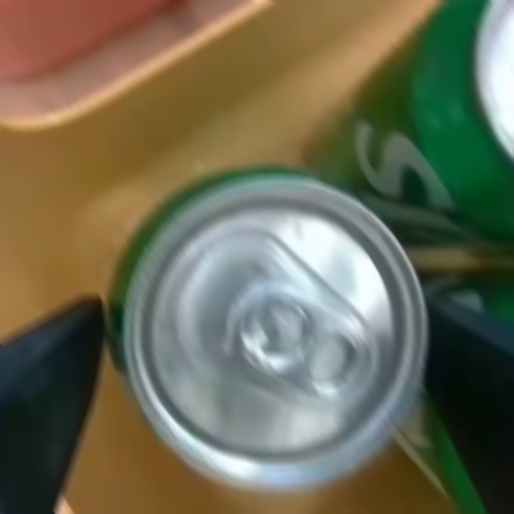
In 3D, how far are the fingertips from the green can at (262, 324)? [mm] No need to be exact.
26

